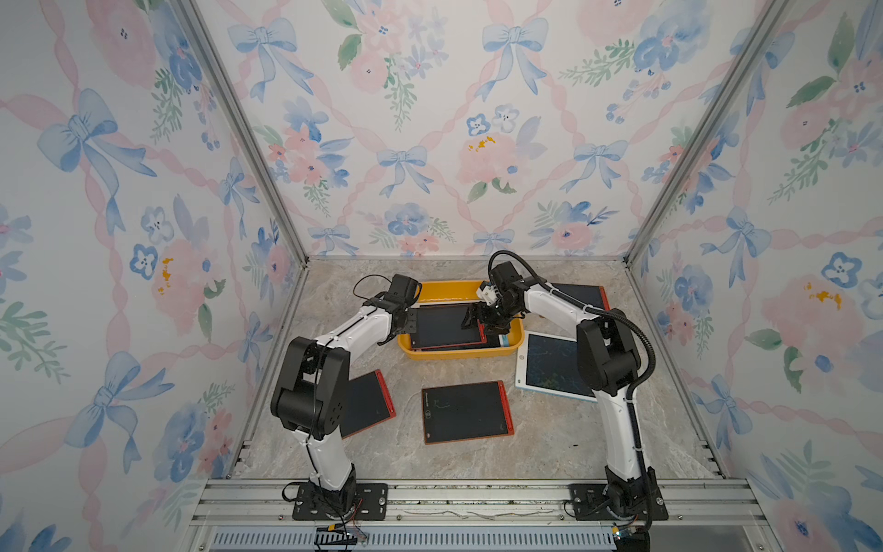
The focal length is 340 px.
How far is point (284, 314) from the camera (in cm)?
113.5
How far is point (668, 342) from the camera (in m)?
1.068
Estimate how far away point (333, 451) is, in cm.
58.7
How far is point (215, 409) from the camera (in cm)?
80.1
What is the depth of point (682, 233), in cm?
102.1
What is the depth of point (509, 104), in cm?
86.9
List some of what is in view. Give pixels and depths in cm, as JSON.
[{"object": "aluminium front rail frame", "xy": [421, 517], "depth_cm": 74.4}]
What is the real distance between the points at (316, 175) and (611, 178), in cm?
87.9
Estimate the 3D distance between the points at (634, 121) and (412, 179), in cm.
61.8
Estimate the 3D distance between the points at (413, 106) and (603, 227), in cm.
73.0
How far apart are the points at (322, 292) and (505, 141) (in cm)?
73.0
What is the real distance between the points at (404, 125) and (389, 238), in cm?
39.3
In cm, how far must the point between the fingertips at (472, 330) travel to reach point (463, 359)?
8.8
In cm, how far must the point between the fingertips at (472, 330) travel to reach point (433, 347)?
12.3
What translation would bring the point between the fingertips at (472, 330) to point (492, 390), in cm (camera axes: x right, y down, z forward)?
5.0, 15.4, -7.4
